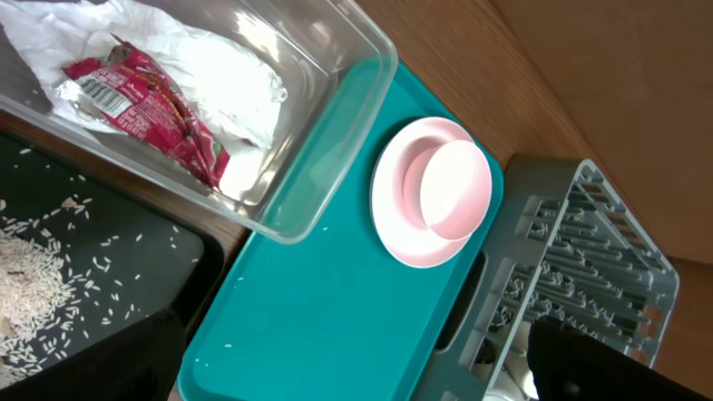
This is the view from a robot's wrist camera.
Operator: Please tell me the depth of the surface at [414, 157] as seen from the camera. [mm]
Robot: The camera is 435 mm from the surface at [414, 157].
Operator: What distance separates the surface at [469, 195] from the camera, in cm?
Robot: About 48.3 cm.
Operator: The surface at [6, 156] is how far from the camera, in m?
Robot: Depth: 0.256 m.
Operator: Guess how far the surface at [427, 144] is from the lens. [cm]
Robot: The depth is 44.2 cm.
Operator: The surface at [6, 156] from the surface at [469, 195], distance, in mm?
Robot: Around 461 mm.
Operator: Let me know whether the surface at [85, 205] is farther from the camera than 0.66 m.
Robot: no
